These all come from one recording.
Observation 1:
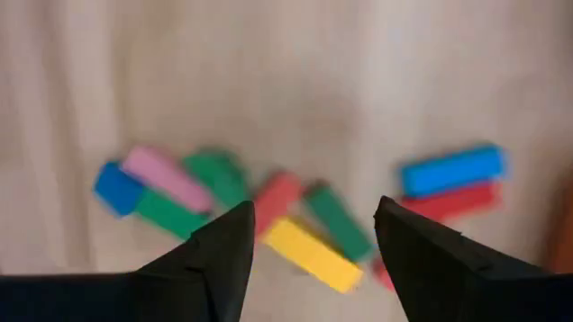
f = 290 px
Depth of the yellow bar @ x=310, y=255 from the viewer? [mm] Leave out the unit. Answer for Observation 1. 252
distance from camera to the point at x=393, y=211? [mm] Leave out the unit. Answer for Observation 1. 94
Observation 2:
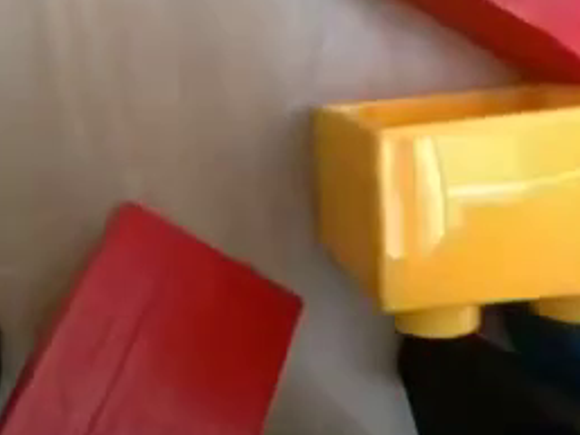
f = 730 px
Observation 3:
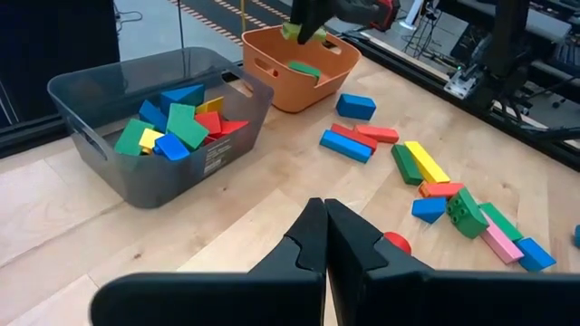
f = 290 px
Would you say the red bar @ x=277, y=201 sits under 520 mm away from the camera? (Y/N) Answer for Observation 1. Y
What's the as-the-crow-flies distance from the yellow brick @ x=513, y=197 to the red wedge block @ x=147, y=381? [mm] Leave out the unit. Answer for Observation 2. 45
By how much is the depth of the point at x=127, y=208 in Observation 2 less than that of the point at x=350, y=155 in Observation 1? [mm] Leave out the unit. 150
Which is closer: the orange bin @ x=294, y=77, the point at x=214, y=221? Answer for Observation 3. point at x=214, y=221
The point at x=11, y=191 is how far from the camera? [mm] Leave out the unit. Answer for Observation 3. 273
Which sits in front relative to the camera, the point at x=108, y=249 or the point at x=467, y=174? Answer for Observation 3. point at x=108, y=249
